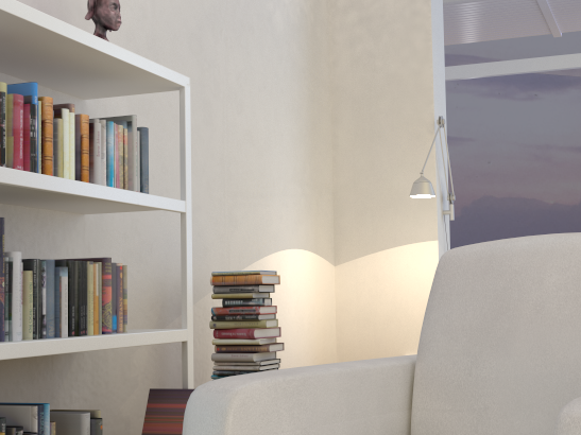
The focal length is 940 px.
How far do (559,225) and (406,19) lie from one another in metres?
8.25

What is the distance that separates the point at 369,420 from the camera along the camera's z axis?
6.73ft

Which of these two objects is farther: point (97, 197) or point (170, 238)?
point (170, 238)

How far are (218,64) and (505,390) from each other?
3165 mm

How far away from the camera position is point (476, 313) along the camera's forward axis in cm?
209

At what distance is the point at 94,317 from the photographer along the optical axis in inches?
119

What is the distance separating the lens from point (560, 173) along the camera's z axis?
45.1 ft

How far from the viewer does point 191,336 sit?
345 cm

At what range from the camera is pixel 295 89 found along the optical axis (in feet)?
18.9

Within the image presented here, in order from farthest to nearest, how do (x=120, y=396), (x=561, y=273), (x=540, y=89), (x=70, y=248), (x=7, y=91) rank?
(x=540, y=89)
(x=120, y=396)
(x=70, y=248)
(x=7, y=91)
(x=561, y=273)

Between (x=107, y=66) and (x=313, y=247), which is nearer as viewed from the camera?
(x=107, y=66)

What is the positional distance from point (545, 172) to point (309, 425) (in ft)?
40.6

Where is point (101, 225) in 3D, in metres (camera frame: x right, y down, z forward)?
(-0.74, 0.03, 3.78)

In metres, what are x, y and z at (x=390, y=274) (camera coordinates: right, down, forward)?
(0.65, 0.37, 6.10)

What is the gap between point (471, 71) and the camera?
862 cm

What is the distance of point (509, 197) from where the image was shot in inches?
529

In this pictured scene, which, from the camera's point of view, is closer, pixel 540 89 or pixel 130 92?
pixel 130 92

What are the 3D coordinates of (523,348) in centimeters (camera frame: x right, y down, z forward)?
(50, 28, 197)

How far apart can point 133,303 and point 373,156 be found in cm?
266

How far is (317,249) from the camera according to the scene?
19.6 feet

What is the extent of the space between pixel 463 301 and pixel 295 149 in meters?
3.66

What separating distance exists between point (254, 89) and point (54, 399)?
90.9 inches

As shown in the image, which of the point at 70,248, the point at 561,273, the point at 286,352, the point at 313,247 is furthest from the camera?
the point at 313,247
